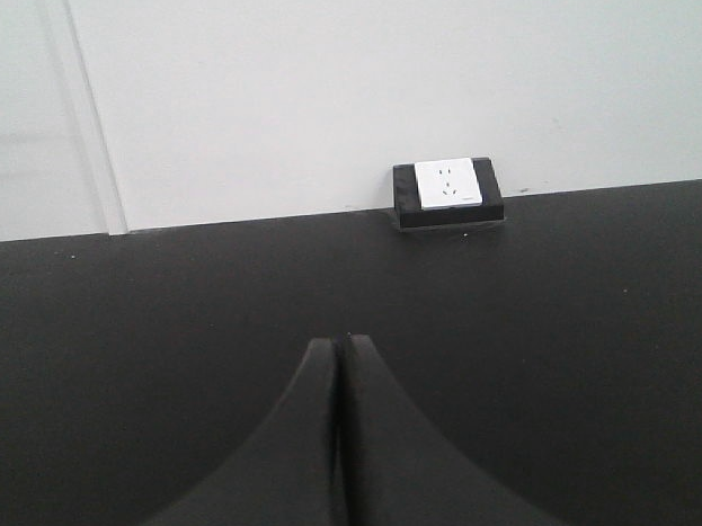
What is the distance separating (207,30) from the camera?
73.5 cm

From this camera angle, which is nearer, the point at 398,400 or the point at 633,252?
the point at 398,400

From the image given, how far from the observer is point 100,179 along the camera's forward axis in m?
0.811

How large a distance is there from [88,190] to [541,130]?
26.72 inches

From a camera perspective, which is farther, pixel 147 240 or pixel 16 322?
pixel 147 240

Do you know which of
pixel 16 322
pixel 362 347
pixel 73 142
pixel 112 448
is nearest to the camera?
pixel 362 347

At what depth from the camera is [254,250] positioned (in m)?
0.747

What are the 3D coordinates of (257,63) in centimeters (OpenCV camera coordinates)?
(-13.0, -27.8, 75.7)

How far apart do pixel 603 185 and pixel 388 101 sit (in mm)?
359

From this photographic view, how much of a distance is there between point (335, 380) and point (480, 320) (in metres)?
0.472

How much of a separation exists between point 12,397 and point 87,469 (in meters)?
0.139

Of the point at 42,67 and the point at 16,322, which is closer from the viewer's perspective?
the point at 16,322

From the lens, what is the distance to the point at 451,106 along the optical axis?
2.607 feet

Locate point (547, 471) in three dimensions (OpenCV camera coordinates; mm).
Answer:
(130, 138, 380)

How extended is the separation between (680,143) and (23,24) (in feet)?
3.100

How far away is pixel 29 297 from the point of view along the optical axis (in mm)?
669

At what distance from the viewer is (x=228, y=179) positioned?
0.827 metres

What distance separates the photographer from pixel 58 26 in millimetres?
717

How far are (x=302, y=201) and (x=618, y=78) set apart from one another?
0.487m

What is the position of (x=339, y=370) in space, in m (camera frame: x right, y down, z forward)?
(-0.002, 0.019, 0.101)

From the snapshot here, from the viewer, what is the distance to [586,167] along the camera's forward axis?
84.5 cm

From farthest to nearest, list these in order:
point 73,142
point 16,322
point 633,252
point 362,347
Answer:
1. point 73,142
2. point 633,252
3. point 16,322
4. point 362,347

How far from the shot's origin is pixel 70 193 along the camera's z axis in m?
0.821
